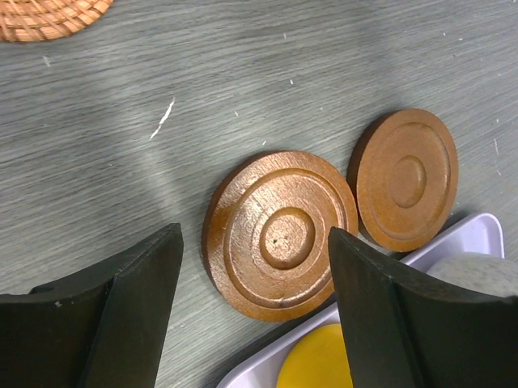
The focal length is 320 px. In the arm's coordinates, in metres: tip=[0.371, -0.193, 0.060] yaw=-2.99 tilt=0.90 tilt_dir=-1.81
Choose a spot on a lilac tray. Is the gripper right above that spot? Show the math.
Lilac tray: pixel (477, 234)
Spot straight below the gripper: (229, 220)
Gap right in the picture: about 0.257 m
Gap up in the picture: about -0.029 m
Picture right, in the arm's axes = (cos(yaw), sin(yaw)) = (cos(-2.99), sin(-2.99)) = (-0.989, -0.151)
Picture up, in the arm's axes = (-sin(yaw), cos(yaw)) = (0.151, -0.989)
Move = gap right * picture right + gap up * picture up = 0.257 * (-0.989, -0.151) + (-0.029) * (0.151, -0.989) = (-0.259, -0.010) m
Goal = tip + move = (0.371, -0.193) + (-0.259, -0.010) = (0.112, -0.203) m
Distance to move = sqrt((-0.259)^2 + (-0.010)^2) = 0.259 m
Lined up (within 0.02 m)? 0.259 >= 0.02, so no
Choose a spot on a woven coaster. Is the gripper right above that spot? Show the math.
Woven coaster: pixel (27, 20)
Spot straight below the gripper: (229, 220)
Gap right in the picture: about -0.091 m
Gap up in the picture: about 0.091 m
Picture right, in the arm's axes = (cos(yaw), sin(yaw)) = (cos(-2.99), sin(-2.99)) = (-0.989, -0.151)
Picture up, in the arm's axes = (-sin(yaw), cos(yaw)) = (0.151, -0.989)
Move = gap right * picture right + gap up * picture up = -0.091 * (-0.989, -0.151) + 0.091 * (0.151, -0.989) = (0.104, -0.076) m
Goal = tip + move = (0.371, -0.193) + (0.104, -0.076) = (0.475, -0.269) m
Distance to move = sqrt(0.104^2 + (-0.076)^2) = 0.129 m
Lined up (within 0.02 m)? 0.129 >= 0.02, so no
